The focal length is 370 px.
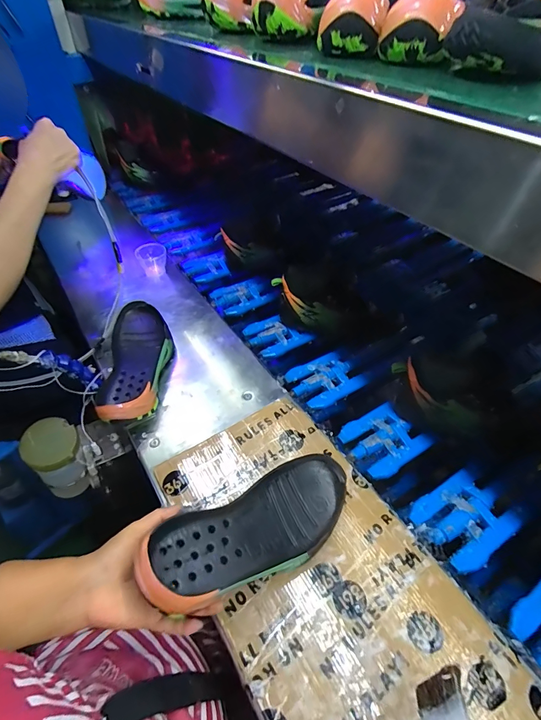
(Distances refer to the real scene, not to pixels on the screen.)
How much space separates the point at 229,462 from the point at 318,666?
23.1 cm

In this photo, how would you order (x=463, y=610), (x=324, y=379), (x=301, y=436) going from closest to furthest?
1. (x=463, y=610)
2. (x=301, y=436)
3. (x=324, y=379)

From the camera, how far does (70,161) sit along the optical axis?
1.811 ft

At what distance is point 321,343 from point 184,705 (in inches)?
22.19

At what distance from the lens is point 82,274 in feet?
4.43

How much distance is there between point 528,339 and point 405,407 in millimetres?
326

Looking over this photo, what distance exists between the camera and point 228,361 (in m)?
0.62

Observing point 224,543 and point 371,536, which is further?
point 371,536

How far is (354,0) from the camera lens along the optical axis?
416 mm

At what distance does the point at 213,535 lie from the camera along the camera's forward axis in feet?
1.21

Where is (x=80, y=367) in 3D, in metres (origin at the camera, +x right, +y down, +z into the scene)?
(-0.268, 0.012, 0.506)

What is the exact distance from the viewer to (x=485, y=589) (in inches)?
24.29

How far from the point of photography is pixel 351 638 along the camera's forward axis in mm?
369

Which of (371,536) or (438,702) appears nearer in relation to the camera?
(438,702)

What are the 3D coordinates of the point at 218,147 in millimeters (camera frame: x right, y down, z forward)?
(-204, -819, 1419)

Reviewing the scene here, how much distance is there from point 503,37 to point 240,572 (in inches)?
21.05

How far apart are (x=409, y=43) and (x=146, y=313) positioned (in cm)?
52.1

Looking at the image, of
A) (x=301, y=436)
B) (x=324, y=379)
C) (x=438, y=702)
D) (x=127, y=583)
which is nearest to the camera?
(x=438, y=702)

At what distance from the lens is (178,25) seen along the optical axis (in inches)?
32.80

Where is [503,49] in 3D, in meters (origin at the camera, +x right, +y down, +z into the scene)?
(0.203, -0.272, 0.338)

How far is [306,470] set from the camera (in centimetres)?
46.2

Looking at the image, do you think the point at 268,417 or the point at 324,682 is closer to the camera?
the point at 324,682

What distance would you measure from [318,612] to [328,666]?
0.143ft
